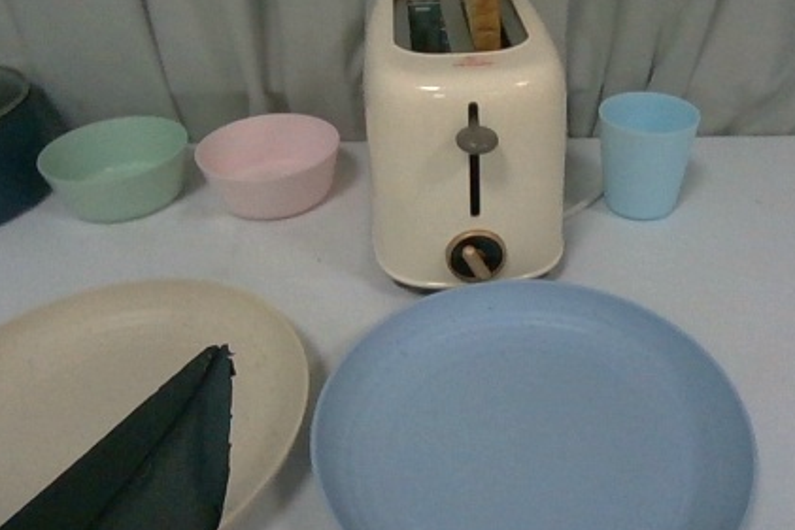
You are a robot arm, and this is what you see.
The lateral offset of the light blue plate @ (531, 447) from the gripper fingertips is 3.7 centimetres right.
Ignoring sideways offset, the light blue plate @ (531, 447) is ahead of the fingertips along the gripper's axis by 20.1 centimetres.
